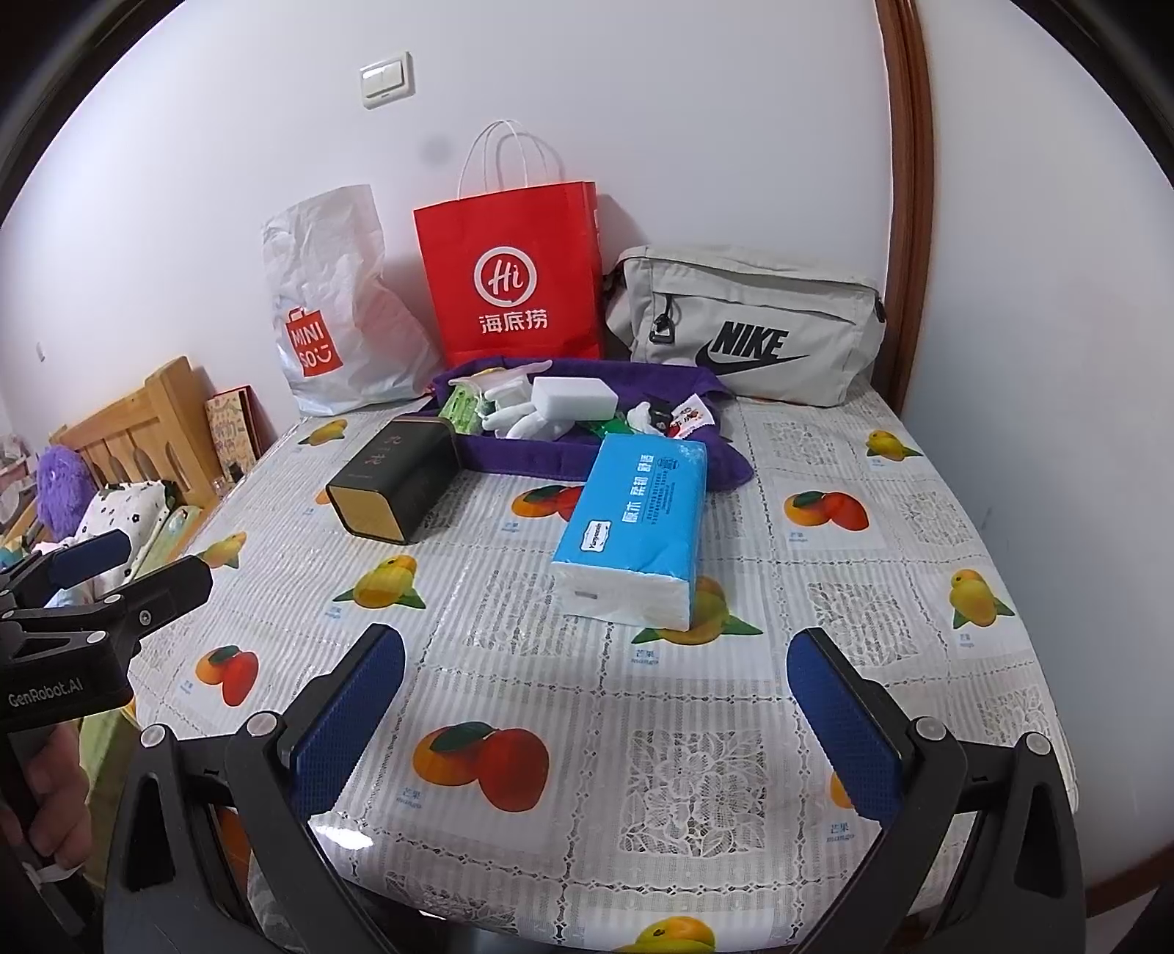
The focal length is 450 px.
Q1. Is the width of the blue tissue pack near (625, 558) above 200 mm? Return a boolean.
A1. False

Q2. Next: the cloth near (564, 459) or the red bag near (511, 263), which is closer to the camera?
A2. The nearer one is the cloth.

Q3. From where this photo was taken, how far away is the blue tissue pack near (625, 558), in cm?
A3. Somewhere near 27.6 cm.

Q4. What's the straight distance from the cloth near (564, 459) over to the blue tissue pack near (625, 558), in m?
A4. 0.174 m

